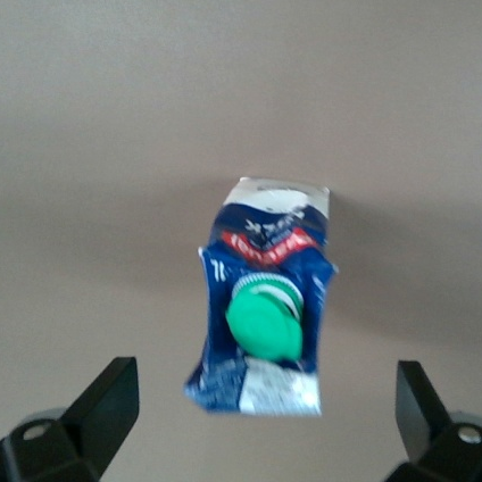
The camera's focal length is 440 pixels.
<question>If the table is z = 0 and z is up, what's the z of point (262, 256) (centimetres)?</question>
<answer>About 17.4 cm.</answer>
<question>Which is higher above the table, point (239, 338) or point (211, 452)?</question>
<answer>Point (239, 338).</answer>
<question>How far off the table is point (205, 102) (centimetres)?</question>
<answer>About 0.0 cm.</answer>
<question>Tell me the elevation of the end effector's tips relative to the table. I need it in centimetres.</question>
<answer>About 21.8 cm.</answer>
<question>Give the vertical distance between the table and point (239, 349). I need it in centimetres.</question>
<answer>About 19.3 cm.</answer>
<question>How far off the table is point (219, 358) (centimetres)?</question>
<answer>About 19.3 cm.</answer>
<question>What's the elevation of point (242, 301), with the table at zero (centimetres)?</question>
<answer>About 19.8 cm.</answer>
